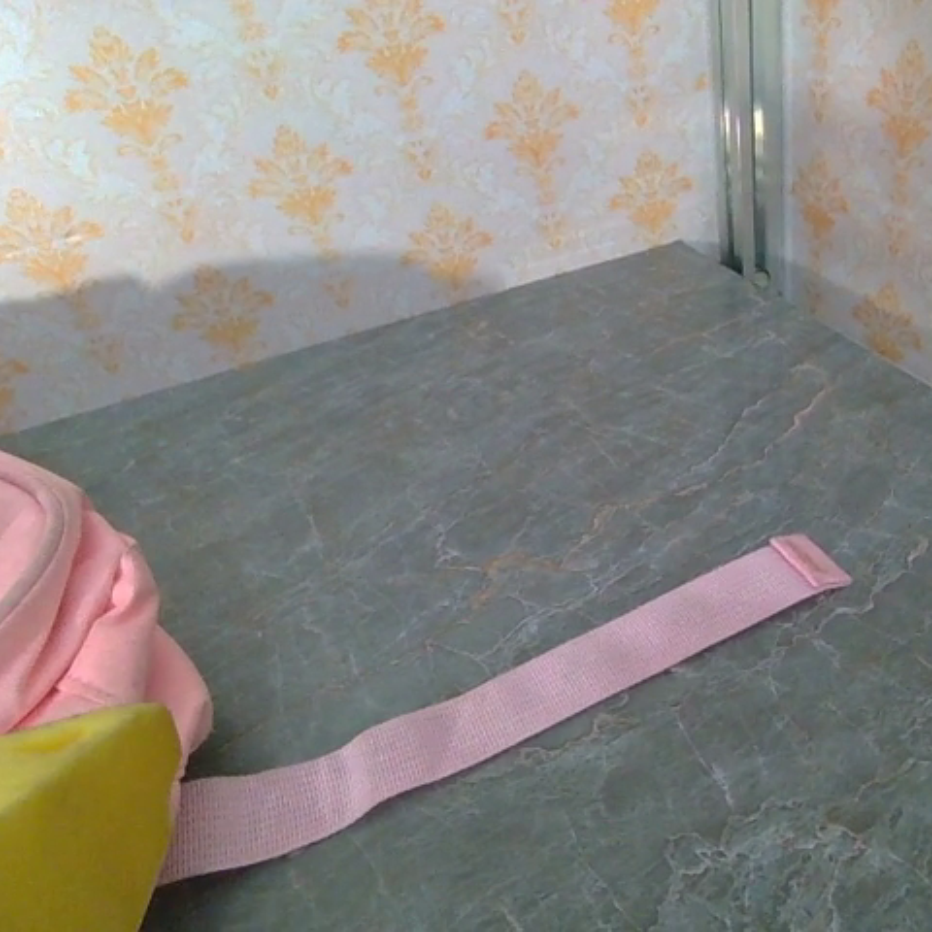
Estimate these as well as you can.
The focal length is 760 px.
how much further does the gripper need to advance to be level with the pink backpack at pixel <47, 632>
8.6 cm more.

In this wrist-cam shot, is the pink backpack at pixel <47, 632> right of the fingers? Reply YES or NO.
NO

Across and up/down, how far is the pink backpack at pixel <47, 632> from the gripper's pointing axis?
The gripper should go 13.3 cm left and 5.2 cm down.

